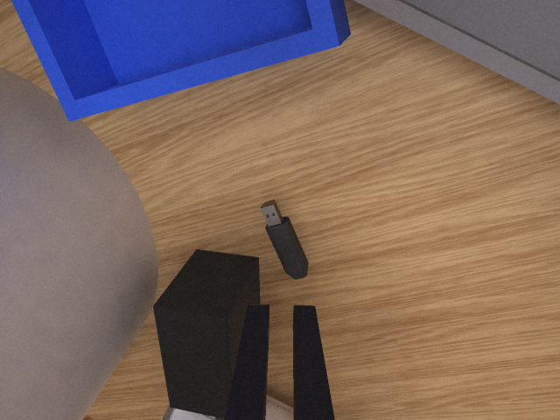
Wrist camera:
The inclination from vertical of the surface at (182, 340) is 90 degrees.
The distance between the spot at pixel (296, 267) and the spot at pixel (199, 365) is 7.3 centimetres.
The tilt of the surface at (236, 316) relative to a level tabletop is 90 degrees.
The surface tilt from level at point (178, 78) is 0 degrees.
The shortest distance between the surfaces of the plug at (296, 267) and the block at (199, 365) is 1.5 centimetres.
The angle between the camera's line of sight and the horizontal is 60 degrees.
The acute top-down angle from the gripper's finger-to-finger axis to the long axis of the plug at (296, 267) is 66 degrees.
